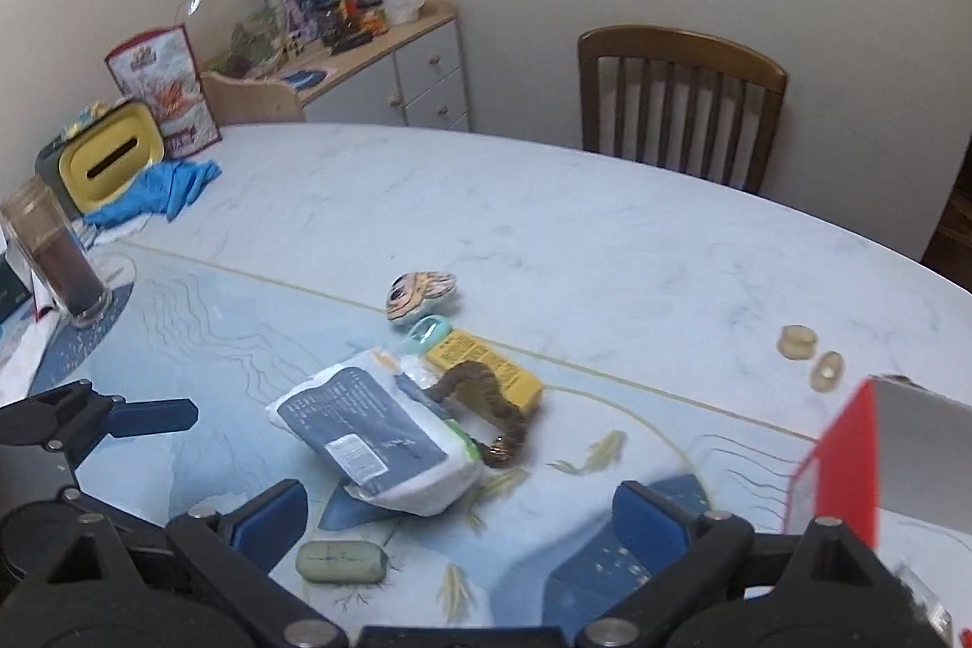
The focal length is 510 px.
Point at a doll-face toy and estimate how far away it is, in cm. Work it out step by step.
Position in the image: (419, 294)
Edge pixels: (387, 298), (450, 298)
Size in the image = 450 − 387 = 63 px
Real size ≈ 4.8 cm
Depth = focal length × real size ÷ size in the image = 510 × 4.8 ÷ 63 = 38.9 cm
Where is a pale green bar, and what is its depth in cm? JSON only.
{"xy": [339, 562], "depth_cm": 27.0}
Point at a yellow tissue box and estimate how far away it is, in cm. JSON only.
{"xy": [106, 158], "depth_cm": 58.1}
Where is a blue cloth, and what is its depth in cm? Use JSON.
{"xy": [159, 187], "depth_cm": 58.7}
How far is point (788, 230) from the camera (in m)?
0.43
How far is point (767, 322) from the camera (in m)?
0.36
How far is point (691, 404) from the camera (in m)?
0.33
